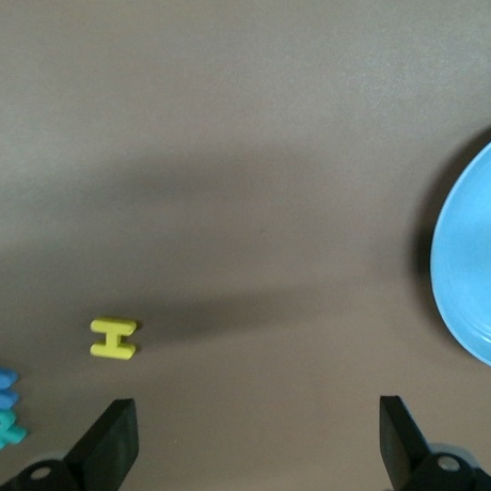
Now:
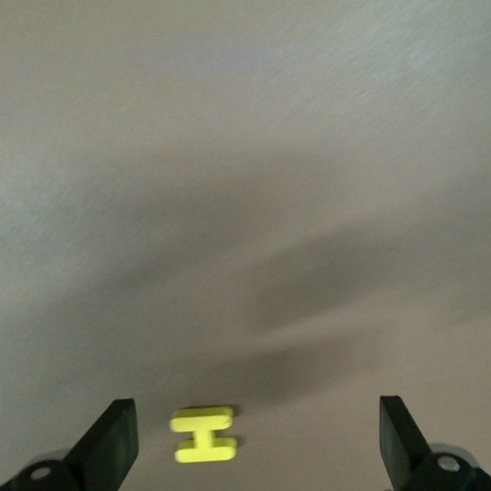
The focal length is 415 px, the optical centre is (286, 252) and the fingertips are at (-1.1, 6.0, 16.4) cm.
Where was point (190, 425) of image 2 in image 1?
[104, 327]
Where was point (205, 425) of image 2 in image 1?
[115, 330]
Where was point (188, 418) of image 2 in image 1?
[104, 322]
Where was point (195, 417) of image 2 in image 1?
[109, 323]
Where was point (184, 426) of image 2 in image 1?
[99, 327]
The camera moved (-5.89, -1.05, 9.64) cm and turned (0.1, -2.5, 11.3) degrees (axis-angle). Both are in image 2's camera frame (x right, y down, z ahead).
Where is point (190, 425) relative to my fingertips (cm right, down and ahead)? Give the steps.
Match in image 1: (104, 327)
Lens distortion: small
Without the rotation = (104, 327) rotated by (-0.1, 2.5, -11.3) degrees = (143, 358)
Disparity in y = 358 - 425 = -67 px
Pixels from centre = 358 - 252 = 106 px
Depth = (focal length * move down - pixels from centre * move ahead) / disparity = (415 * (-1.05) - 106 * 9.64) / (-67) = (-435.75 - 1021.84) / (-67) = -1457.59 / (-67) = 21.8 cm
Right of the camera = (x - centre x) * depth / focal length = (190 - 286) * 21.8 / 415 = -5.0 cm
Down from the camera = (y - centre y) * depth / focal length = (425 - 252) * 21.8 / 415 = 9.1 cm
Offset = (right, down, depth) - fingertips = (-5.0, 9.1, 21.8) - (-1.1, 6.0, 16.4) = (-3.9, 3.1, 5.4) cm
Would closing now pinch that exact spot? no
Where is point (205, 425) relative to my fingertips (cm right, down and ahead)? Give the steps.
Match in image 1: (115, 330)
Lens distortion: small
Without the rotation = (115, 330) rotated by (-0.1, 2.5, -11.3) degrees = (154, 359)
Disparity in y = 359 - 425 = -66 px
Pixels from centre = 359 - 252 = 107 px
Depth = (focal length * move down - pixels from centre * move ahead) / disparity = (415 * (-1.05) - 107 * 9.64) / (-66) = (-435.75 - 1031.48) / (-66) = -1467.23 / (-66) = 22.2 cm
Right of the camera = (x - centre x) * depth / focal length = (205 - 286) * 22.2 / 415 = -4.3 cm
Down from the camera = (y - centre y) * depth / focal length = (425 - 252) * 22.2 / 415 = 9.3 cm
Offset = (right, down, depth) - fingertips = (-4.3, 9.3, 22.2) - (-1.1, 6.0, 16.4) = (-3.2, 3.3, 5.8) cm
Would closing now pinch that exact spot? no
